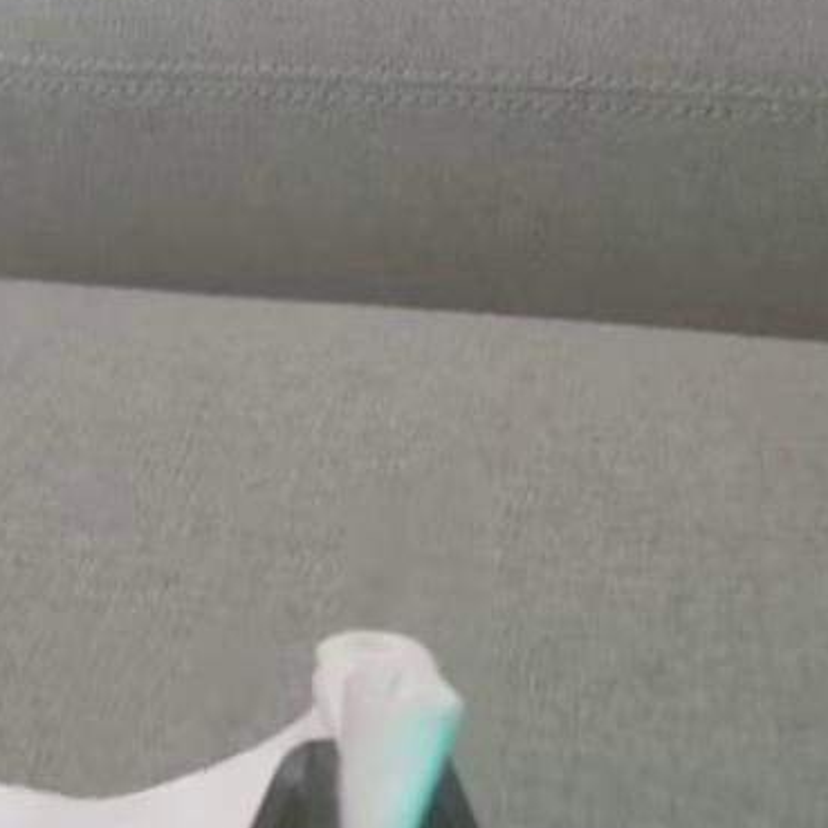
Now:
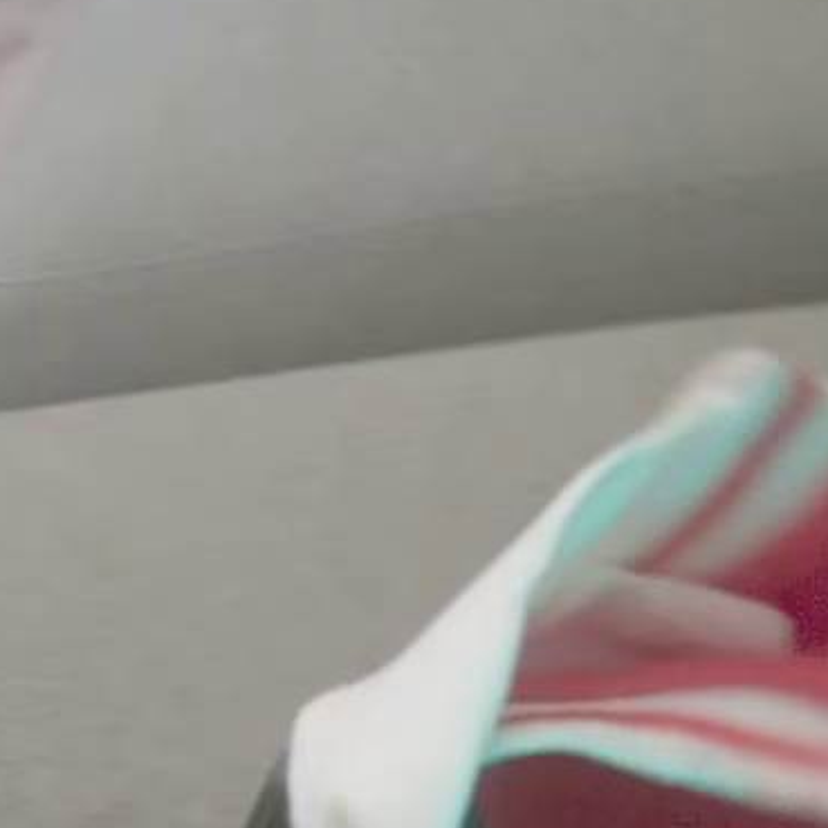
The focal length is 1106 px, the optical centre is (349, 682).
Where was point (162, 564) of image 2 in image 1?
[90, 669]
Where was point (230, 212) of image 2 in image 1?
[297, 21]
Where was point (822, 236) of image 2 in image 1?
out of view
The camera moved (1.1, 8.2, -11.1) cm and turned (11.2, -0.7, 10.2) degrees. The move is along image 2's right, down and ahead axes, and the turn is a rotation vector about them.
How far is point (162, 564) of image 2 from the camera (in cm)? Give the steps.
Match in image 1: (90, 669)
Lens distortion: small
Without the rotation = (90, 669) rotated by (-11.2, 0.7, -10.2) degrees = (120, 932)
Parallax in y = 932 - 564 = 368 px
Pixels from centre = 932 - 682 = 250 px
Depth = (focal length × move down - pixels from centre × move ahead) / parallax = (1106 × 8.2 - 250 × (-11.1)) / 368 = (9069.2 - (-2775)) / 368 = 11844.2 / 368 = 32.2 cm
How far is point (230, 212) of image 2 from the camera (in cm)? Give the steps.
Match in image 1: (297, 21)
Lens distortion: small
Without the rotation = (297, 21) rotated by (-11.2, 0.7, -10.2) degrees = (227, 302)
Parallax in y = 302 - 212 = 90 px
Pixels from centre = 302 - 682 = -380 px
Depth = (focal length × move down - pixels from centre × move ahead) / parallax = (1106 × 8.2 - (-380) × (-11.1)) / 90 = (9069.2 - 4218) / 90 = 4851.2 / 90 = 53.9 cm
